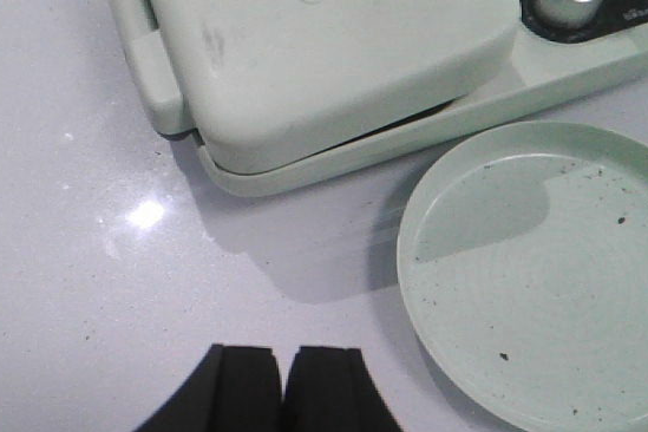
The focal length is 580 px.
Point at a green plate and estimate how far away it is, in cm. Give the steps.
Pixel: (530, 239)
Edges: (530, 123), (530, 431)
Apparent size = 431 - 123 = 308 px
True size ≈ 17.7 cm
Distance from the camera = focal length * true size / apparent size = 580 * 17.7 / 308 = 33.3 cm
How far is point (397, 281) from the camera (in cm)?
33.4
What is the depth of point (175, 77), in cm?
28.9
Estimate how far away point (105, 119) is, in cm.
38.5
